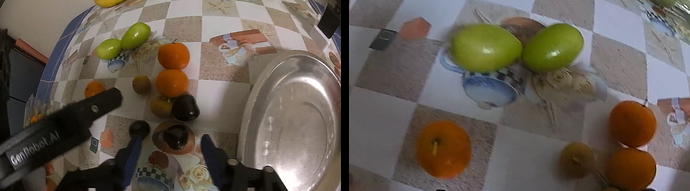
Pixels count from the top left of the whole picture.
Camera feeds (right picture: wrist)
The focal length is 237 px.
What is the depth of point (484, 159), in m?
0.16
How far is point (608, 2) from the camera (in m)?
0.24
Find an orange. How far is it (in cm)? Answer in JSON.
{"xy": [444, 149], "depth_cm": 13.1}
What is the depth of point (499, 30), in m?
0.16
